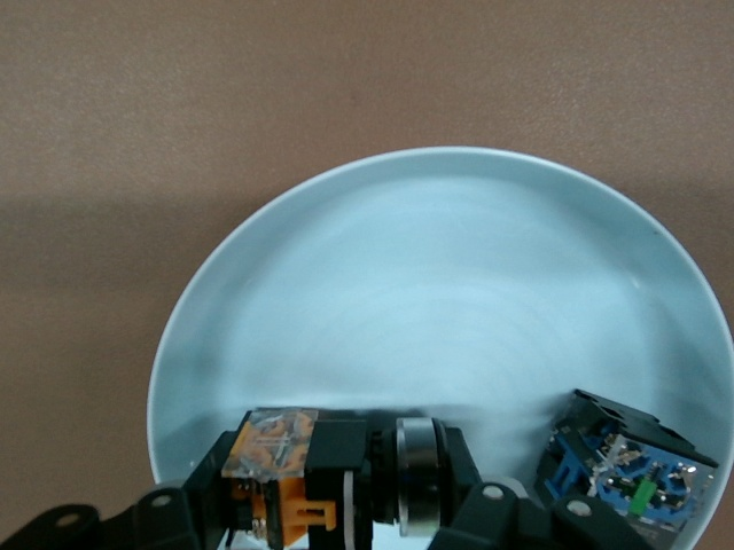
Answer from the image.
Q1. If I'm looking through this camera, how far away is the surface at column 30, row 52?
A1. The camera is 12.9 centimeters from the surface at column 30, row 52.

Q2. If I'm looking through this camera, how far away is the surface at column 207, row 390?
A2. The camera is 14.7 centimeters from the surface at column 207, row 390.

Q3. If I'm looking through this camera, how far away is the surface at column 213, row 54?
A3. The camera is 12.8 centimeters from the surface at column 213, row 54.

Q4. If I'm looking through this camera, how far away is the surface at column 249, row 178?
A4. The camera is 13.6 centimeters from the surface at column 249, row 178.

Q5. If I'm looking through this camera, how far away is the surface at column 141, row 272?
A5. The camera is 14.3 centimeters from the surface at column 141, row 272.

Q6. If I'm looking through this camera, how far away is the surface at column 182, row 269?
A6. The camera is 14.3 centimeters from the surface at column 182, row 269.

